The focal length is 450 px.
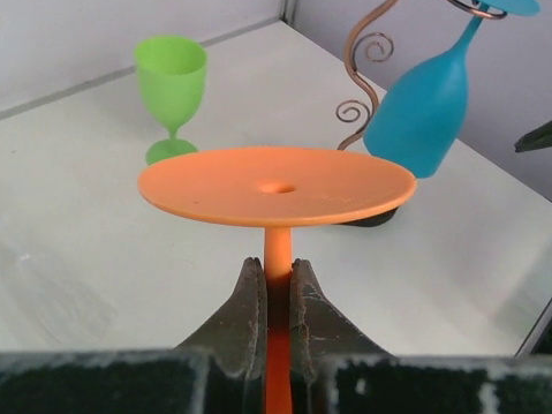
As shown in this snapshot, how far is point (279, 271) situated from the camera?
0.130 m

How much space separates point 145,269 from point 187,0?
515mm

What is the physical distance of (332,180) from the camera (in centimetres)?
13.3

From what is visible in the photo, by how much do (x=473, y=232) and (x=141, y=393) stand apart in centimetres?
68.6

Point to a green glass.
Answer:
(171, 77)

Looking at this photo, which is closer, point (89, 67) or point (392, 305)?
point (392, 305)

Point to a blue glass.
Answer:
(418, 111)

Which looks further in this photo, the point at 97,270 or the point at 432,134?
the point at 97,270

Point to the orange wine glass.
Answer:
(279, 186)

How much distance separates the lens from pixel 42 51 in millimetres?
669

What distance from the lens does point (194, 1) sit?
81.2 cm

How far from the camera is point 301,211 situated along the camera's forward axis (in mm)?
110

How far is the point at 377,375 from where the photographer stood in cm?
3.6

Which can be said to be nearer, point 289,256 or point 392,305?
point 289,256

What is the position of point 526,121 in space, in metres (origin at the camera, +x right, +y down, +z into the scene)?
(0.422, -0.144, 0.742)

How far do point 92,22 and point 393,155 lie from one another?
53.2 cm

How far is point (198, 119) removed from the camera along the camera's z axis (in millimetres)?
717

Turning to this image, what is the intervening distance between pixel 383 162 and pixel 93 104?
661 mm

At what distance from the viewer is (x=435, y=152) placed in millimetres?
423

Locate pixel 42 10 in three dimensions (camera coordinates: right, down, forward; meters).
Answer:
(-0.326, -0.273, 0.633)
